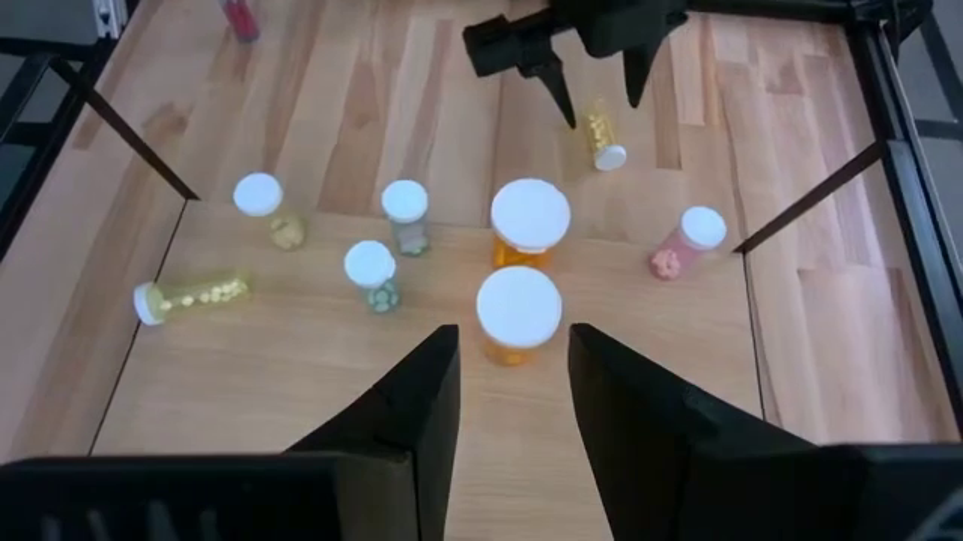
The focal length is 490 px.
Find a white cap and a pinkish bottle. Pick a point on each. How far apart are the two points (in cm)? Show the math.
White cap: at (519, 298), depth: about 25.9 cm
Pinkish bottle: at (697, 238), depth: about 28.3 cm
Gap across the image: about 11.0 cm
Depth gap = 28.3 - 25.9 = 2.4 cm
Total distance = sqrt(gap across the image^2 + depth gap^2) = sqrt(11.0^2 + 2.4^2) = 11.3 cm
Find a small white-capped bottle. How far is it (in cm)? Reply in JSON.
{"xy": [407, 194], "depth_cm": 28.8}
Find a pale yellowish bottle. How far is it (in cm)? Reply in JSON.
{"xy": [161, 301], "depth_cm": 31.3}
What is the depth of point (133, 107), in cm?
43.7
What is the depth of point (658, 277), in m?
0.336
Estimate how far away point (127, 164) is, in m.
0.413
